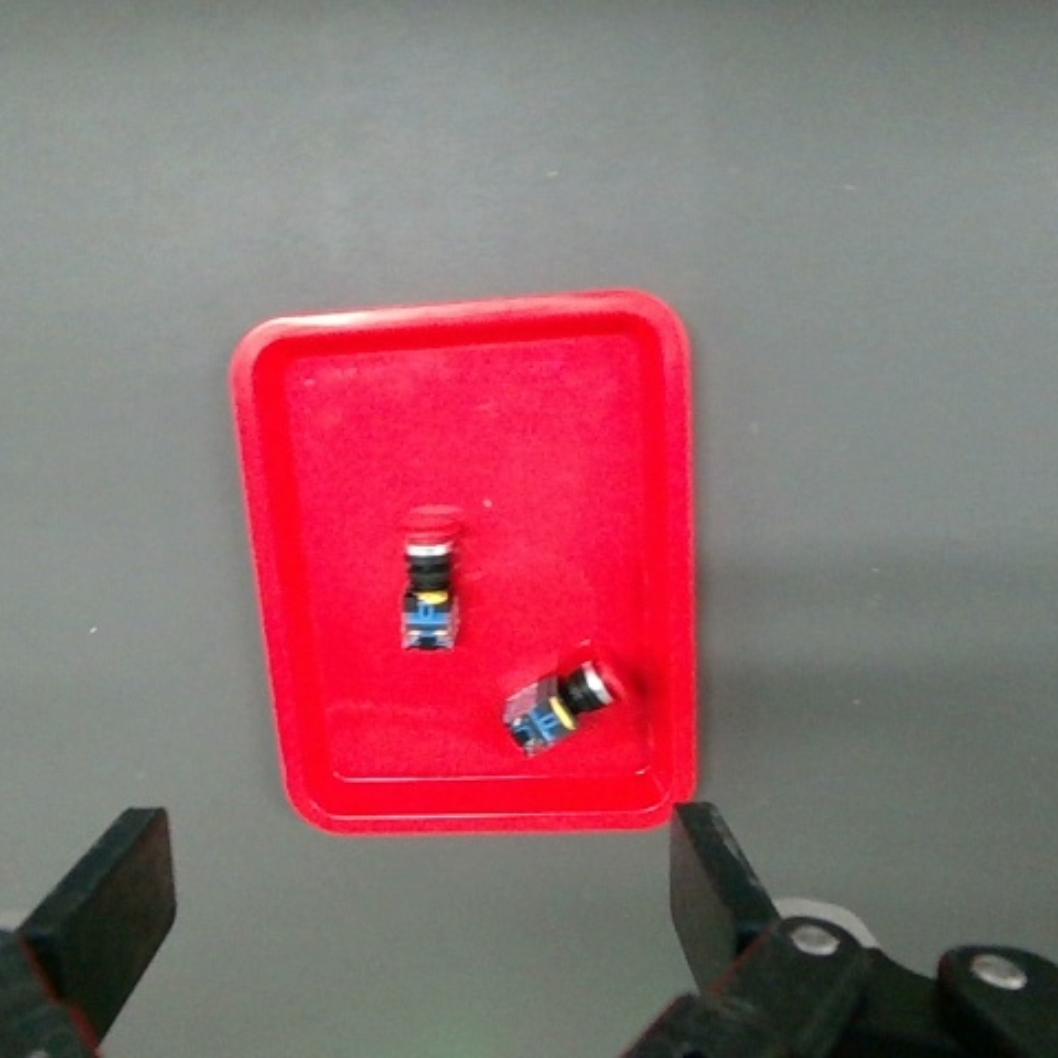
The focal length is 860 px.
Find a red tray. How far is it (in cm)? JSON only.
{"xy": [532, 413], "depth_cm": 51.9}
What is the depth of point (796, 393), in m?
0.504
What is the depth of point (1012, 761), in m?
0.540
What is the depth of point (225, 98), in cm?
49.7
